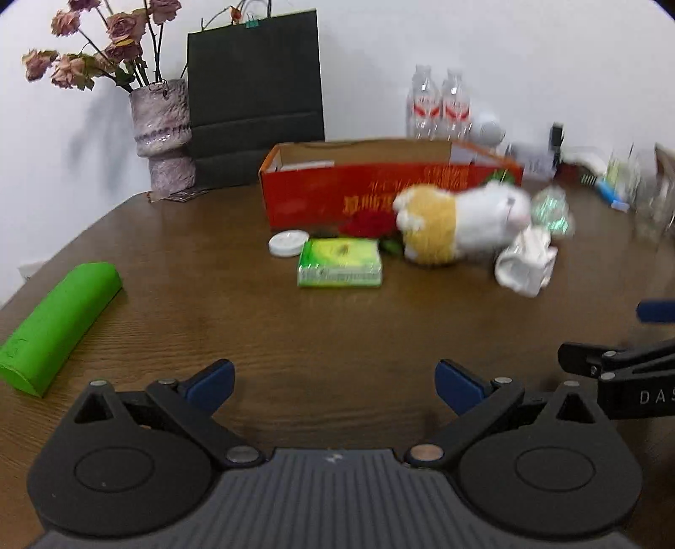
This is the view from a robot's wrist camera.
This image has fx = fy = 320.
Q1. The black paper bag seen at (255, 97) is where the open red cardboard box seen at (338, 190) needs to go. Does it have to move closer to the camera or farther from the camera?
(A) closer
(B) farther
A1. B

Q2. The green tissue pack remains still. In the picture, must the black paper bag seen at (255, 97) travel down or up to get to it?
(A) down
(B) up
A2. A

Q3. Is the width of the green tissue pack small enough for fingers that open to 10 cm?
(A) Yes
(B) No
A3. A

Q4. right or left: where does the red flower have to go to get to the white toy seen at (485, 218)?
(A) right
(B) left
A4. A

